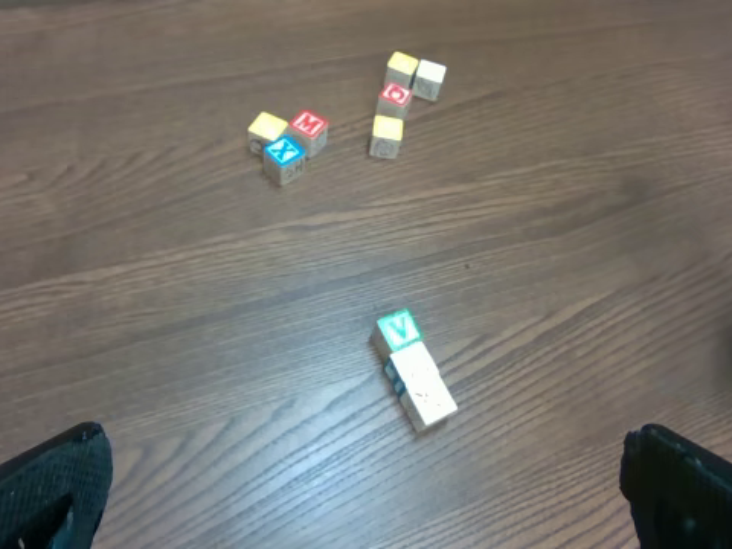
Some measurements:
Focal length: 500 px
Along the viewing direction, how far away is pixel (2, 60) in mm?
518
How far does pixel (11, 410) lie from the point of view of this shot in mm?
355
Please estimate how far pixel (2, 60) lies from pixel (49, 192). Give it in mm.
193
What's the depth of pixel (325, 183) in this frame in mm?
500
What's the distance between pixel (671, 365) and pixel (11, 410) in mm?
551
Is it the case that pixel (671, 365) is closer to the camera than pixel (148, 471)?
no
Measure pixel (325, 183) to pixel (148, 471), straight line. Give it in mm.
300
